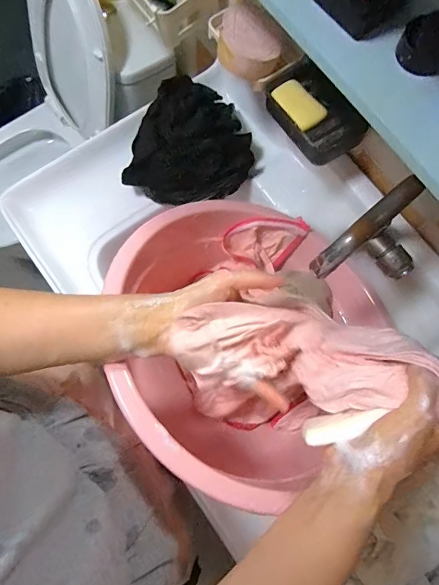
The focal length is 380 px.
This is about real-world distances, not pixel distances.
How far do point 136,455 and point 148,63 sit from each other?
78.7cm

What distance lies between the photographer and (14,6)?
1.065m

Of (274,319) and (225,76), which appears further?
(225,76)

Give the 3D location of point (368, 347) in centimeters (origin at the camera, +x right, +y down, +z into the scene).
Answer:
(14.6, 5.4, 37.1)

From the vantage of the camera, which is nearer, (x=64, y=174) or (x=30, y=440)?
(x=30, y=440)

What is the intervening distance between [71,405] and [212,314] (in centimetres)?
19.4

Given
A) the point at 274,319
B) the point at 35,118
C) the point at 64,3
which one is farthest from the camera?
the point at 35,118

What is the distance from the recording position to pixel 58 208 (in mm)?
624

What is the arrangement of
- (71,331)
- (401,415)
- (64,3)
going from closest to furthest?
(401,415), (71,331), (64,3)

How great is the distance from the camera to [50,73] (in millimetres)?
1022

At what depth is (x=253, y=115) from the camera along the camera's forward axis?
0.703 m

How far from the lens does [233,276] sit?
1.270 feet

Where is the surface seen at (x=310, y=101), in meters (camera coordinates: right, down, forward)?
(0.127, -0.267, 0.535)

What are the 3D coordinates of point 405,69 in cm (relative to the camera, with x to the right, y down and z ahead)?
(18.7, -22.4, 38.5)

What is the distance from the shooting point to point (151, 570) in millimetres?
390

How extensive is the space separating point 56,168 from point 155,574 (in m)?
0.586

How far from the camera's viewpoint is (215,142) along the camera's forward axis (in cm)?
59.2

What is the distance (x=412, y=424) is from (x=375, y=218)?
0.635 ft

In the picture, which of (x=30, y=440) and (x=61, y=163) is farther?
(x=61, y=163)

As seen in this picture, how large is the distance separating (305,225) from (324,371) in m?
0.294

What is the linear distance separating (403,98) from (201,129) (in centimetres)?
29.3

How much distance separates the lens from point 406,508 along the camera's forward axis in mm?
489

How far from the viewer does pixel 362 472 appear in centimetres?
29.2
